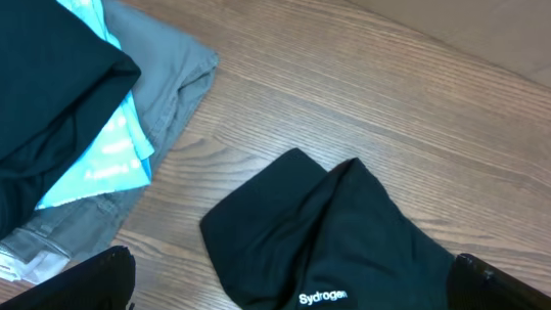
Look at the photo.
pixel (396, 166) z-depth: 43.3 centimetres.
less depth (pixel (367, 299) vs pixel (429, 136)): Pixel (367, 299).
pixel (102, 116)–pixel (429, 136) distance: 39.5 centimetres.
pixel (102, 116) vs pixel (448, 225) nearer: Pixel (102, 116).
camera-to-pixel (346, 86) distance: 44.1 centimetres.
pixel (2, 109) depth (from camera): 25.4 centimetres.
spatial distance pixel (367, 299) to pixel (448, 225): 15.1 centimetres.
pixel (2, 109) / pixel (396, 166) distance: 40.6 centimetres.
